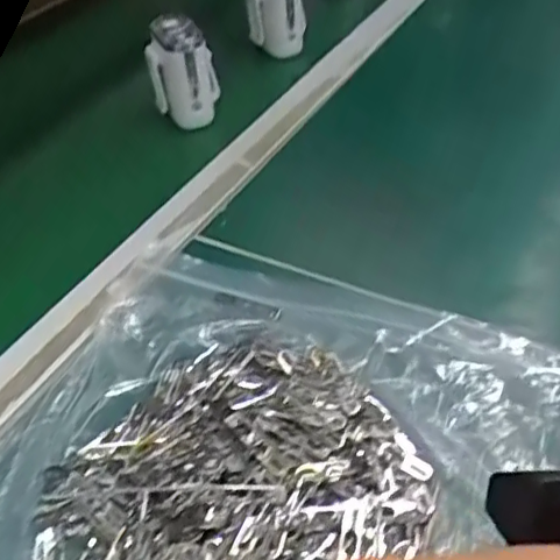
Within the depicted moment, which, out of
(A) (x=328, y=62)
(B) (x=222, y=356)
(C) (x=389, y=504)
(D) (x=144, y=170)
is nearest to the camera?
(C) (x=389, y=504)

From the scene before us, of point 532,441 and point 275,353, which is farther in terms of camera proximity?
point 275,353

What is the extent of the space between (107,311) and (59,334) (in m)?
0.03

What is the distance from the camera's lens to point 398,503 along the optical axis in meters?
0.33

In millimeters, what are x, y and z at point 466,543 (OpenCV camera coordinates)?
(86, 122, 316)

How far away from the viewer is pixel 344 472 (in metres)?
0.34

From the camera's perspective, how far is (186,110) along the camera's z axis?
62.0 cm

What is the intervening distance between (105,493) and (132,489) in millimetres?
14

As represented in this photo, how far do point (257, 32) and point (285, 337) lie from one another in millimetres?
462

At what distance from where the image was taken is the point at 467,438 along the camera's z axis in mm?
358

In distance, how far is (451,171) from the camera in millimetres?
1046

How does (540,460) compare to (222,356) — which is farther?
(222,356)

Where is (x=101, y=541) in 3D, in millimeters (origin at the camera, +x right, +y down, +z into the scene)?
(-85, 126, 325)

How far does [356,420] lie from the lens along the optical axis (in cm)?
36.2

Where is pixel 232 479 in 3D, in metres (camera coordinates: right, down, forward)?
(-0.024, 0.099, 0.337)

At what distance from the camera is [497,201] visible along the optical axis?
910 millimetres

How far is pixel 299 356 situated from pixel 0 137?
3.667 feet

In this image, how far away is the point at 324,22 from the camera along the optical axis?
1015 mm

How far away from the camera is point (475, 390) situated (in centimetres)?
37.4

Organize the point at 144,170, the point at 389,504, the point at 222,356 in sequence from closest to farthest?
1. the point at 389,504
2. the point at 222,356
3. the point at 144,170

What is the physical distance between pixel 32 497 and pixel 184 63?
0.39 metres

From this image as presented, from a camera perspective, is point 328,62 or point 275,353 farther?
point 328,62
